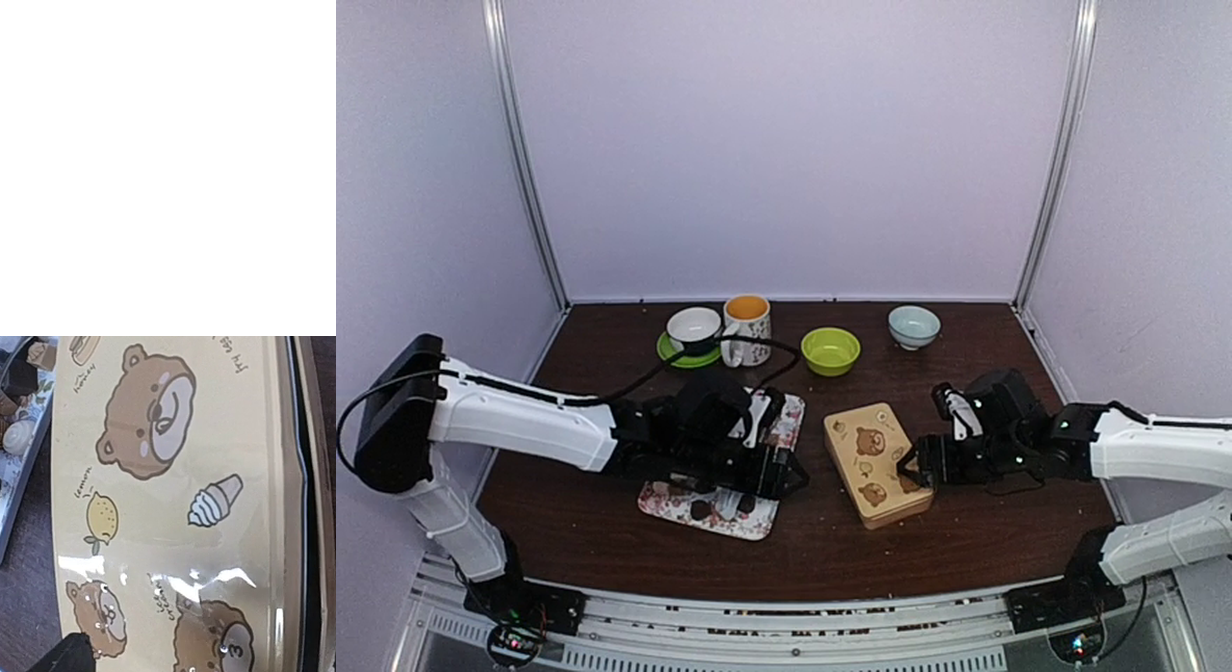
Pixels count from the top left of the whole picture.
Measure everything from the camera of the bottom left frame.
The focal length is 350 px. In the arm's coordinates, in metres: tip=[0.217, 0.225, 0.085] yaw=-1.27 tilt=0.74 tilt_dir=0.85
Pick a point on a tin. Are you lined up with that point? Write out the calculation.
Tin: at (182, 479)
Spot straight below the gripper: (236, 637)
Offset right in the image ≈ -0.019 m
Offset up in the image ≈ 0.055 m
Image right, in the arm's axes = (cos(yaw), sin(yaw)) = (cos(-1.27), sin(-1.27)) = (0.296, -0.955)
Image up, in the arm's axes = (-sin(yaw), cos(yaw)) = (0.955, 0.296)
Move = offset right × image right + offset up × image up = -0.019 × (0.296, -0.955) + 0.055 × (0.955, 0.296) = (0.047, 0.034) m
Target = tip + move = (0.217, 0.225) + (0.047, 0.034) = (0.264, 0.259) m
Distance to move = √(0.047² + 0.034²) = 0.058 m
Lined up (within 0.02 m)? 0.058 ≥ 0.02, so no
